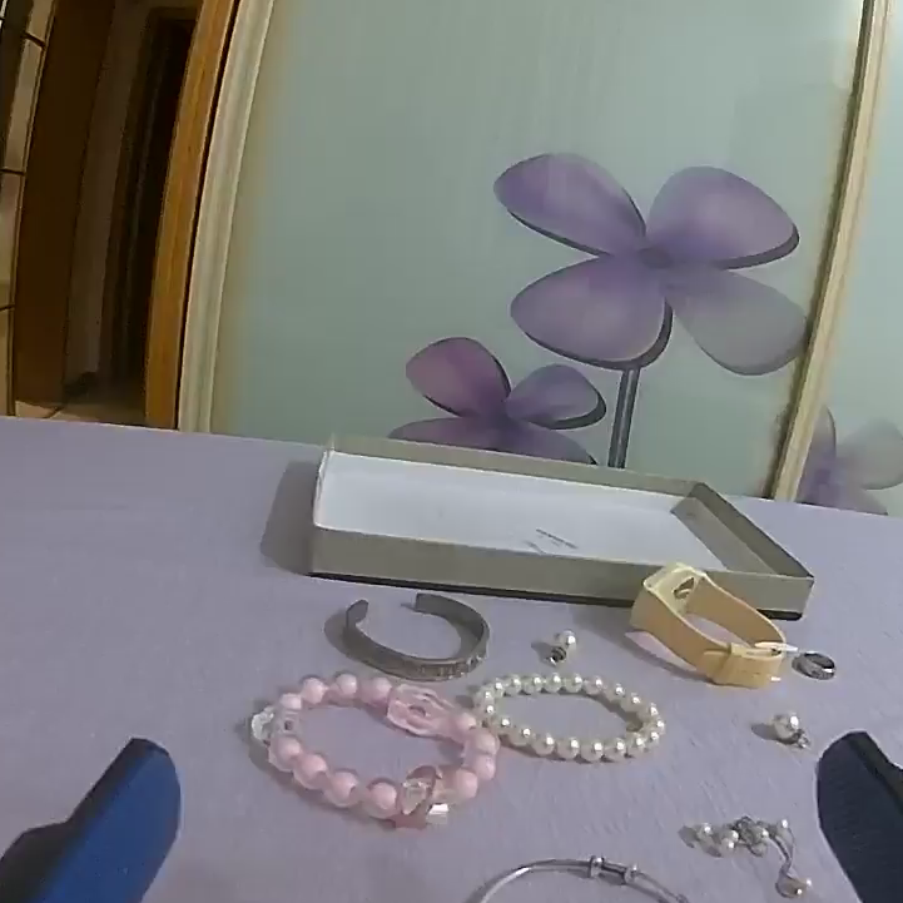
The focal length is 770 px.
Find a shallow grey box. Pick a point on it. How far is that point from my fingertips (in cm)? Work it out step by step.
Where the fingertips would meet: pixel (502, 734), depth ≈ 13.1 cm
Shallow grey box: pixel (412, 515), depth ≈ 49.1 cm
Forward = object depth - fingertip depth = 49.1 - 13.1 = 36.0 cm
Right of the fingertips ≈ -5.8 cm
Down from the fingertips ≈ -4.6 cm
Total distance = sqrt(forward^2 + right^2 + down^2) = sqrt(36.0^2 + (-5.8)^2 + (-4.6)^2) = 36.8 cm
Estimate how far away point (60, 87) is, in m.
2.481
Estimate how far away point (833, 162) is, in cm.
92.5
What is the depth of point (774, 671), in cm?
36.4
